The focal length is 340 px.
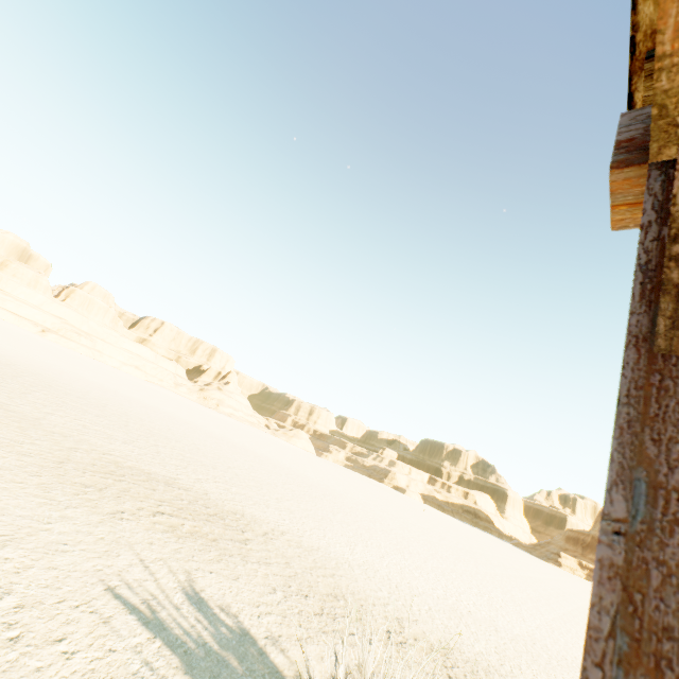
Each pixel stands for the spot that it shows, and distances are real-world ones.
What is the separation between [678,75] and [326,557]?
1022 cm

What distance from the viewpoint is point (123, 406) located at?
2052 cm

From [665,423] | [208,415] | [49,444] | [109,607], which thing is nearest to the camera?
[665,423]

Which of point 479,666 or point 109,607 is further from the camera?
point 479,666

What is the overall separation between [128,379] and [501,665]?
6912 centimetres

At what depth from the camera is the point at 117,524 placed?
18.2 ft

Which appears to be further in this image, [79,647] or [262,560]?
[262,560]

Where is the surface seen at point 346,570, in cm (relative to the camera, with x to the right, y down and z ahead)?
(17, 573, 844)

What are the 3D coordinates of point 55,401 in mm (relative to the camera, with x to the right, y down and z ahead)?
(-11011, 2408, 13172)

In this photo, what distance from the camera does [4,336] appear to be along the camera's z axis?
3312cm

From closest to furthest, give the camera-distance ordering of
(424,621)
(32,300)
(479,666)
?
(479,666), (424,621), (32,300)

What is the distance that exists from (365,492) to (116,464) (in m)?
35.8

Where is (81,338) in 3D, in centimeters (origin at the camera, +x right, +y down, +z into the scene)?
(-5612, -12, 7375)

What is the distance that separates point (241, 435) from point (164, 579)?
41615mm

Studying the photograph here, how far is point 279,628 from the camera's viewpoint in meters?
4.66

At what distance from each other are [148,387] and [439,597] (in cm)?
6462

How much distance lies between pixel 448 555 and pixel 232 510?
1512 centimetres

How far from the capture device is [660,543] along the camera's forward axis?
0.40 metres

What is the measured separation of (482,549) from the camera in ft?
111

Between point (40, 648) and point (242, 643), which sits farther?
point (242, 643)

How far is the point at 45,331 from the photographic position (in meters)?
68.2

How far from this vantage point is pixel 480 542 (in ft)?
139

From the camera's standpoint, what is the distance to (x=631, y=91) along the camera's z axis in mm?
857
